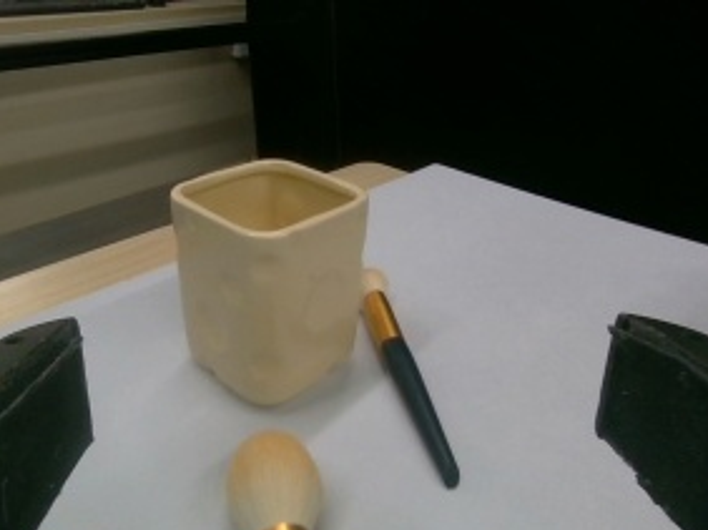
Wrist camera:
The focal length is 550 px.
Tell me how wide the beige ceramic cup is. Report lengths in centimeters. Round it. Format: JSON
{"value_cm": 9}
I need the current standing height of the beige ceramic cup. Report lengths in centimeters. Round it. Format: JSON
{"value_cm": 11}
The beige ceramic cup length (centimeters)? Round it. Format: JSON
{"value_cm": 14}
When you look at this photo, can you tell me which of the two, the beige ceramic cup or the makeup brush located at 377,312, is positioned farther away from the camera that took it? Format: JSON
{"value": "makeup brush"}
